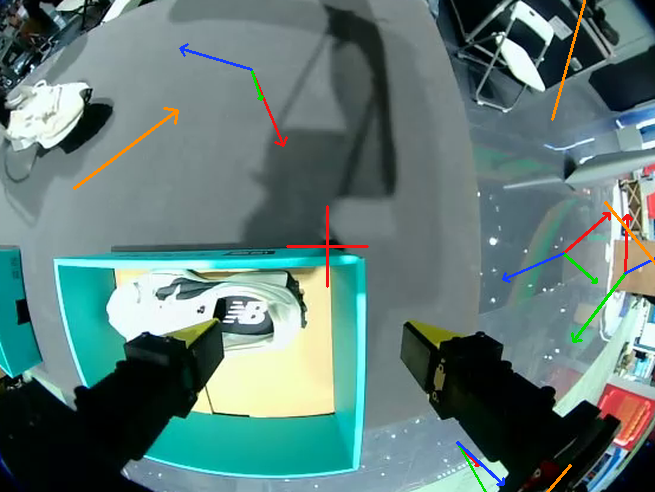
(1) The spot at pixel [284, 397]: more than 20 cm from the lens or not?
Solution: yes
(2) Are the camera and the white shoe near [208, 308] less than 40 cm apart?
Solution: yes
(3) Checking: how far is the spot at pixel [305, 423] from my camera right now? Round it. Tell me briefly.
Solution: Maybe 34 cm.
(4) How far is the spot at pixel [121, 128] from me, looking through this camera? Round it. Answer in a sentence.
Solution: The spot at pixel [121, 128] sits about 29 cm away.
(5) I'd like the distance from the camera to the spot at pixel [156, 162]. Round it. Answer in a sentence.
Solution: That's 31 cm.
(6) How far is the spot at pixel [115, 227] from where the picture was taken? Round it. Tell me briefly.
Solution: Maybe 30 cm.
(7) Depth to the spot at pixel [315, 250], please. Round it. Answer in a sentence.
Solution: The depth is 30 cm.
